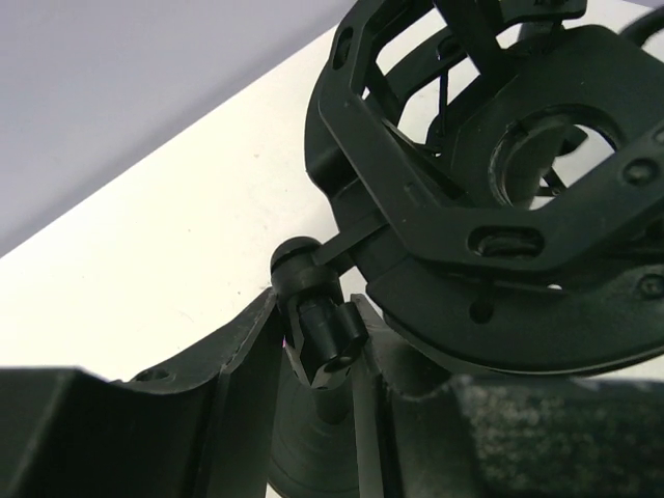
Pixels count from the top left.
1. What is the depth value of point (344, 433)?
A: 5 centimetres
B: 11 centimetres
C: 25 centimetres
D: 2 centimetres
C: 25 centimetres
2. What's the camera's distance to point (211, 439)?
A: 37 centimetres
B: 20 centimetres
C: 6 centimetres
D: 11 centimetres
C: 6 centimetres
3. Let me know the depth of point (46, 359).
A: 168 centimetres
B: 54 centimetres
C: 31 centimetres
D: 95 centimetres
C: 31 centimetres
4. Quick sanity check: point (429, 242) more than 6 centimetres out from the camera?
A: No
B: Yes
B: Yes
5. Tell me how far into the scene point (286, 328) sits, measured from the camera.
A: 12 centimetres
B: 21 centimetres
A: 12 centimetres
6. How much distance separates the camera from point (263, 385)?
A: 10 centimetres
B: 6 centimetres
A: 10 centimetres
7. How far is it from point (225, 145) over to point (263, 385)?
A: 8 centimetres
B: 76 centimetres
C: 16 centimetres
D: 35 centimetres
D: 35 centimetres
